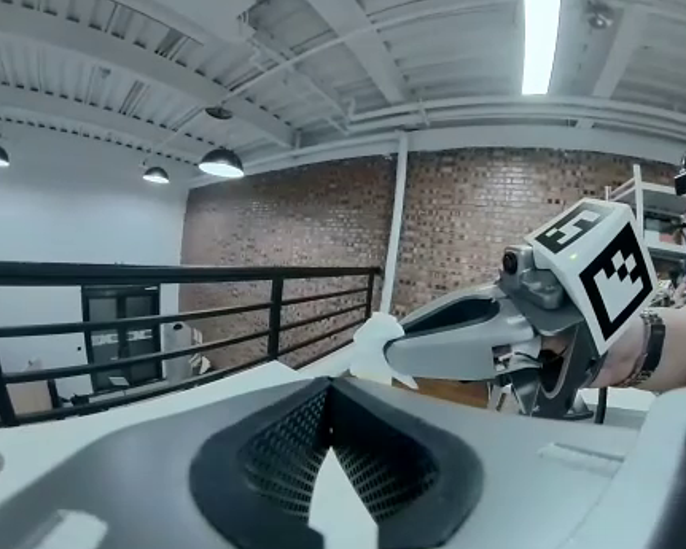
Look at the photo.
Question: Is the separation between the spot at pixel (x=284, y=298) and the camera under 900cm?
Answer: yep

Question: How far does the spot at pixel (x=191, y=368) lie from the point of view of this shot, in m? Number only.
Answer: 4.69

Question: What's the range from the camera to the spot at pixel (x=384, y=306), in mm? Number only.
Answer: 2762

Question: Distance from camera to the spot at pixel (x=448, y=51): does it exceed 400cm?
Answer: nope

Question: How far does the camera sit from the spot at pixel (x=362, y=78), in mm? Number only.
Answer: 2176

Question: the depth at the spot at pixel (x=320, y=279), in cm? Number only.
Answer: 341

